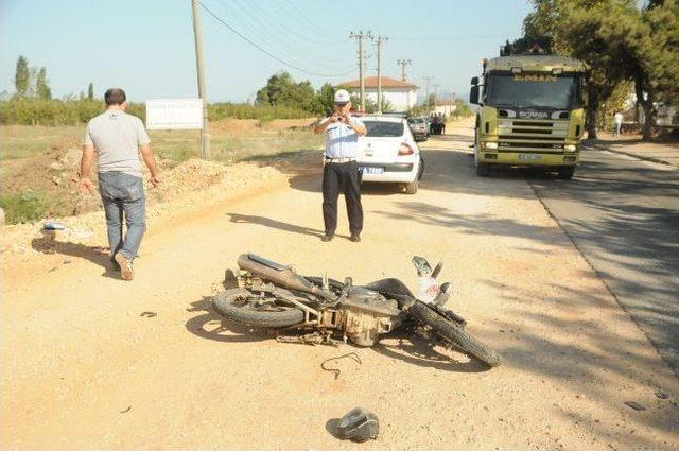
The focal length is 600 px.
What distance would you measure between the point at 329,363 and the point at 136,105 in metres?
58.3

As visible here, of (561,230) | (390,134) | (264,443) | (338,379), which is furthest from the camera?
(390,134)

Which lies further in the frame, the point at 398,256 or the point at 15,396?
the point at 398,256

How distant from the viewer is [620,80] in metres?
33.1

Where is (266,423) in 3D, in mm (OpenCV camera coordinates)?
(-421, 1148, 3449)

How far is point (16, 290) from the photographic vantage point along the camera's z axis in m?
5.80

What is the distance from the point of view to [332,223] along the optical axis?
304 inches

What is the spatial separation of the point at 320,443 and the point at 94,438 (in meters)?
1.25

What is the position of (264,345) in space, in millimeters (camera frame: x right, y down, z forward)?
(-563, 903, 4488)

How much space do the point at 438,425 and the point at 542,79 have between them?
12.6 m

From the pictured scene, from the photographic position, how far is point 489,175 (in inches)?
629

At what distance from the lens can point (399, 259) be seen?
22.8ft

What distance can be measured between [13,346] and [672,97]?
3411 centimetres

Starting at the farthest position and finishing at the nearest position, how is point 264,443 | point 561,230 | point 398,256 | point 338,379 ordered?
point 561,230 → point 398,256 → point 338,379 → point 264,443

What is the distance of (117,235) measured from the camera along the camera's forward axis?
6148 mm

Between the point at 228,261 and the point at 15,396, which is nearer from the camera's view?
the point at 15,396

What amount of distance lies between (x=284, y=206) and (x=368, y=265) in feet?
14.0

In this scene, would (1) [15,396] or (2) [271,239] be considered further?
(2) [271,239]

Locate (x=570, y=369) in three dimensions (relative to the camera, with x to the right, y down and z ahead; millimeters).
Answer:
(1607, 1005, 4152)

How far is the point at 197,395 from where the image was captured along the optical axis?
3.76m

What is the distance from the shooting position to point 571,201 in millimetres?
11742

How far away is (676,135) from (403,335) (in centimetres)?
3407

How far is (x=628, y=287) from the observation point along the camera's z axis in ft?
20.0
